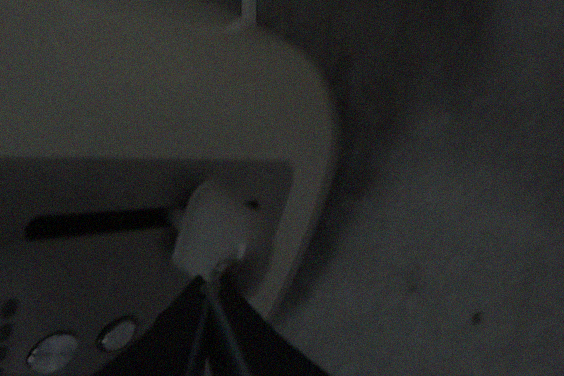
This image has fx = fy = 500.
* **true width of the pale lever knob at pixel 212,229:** 2.7 centimetres
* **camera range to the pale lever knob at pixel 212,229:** 13.5 centimetres
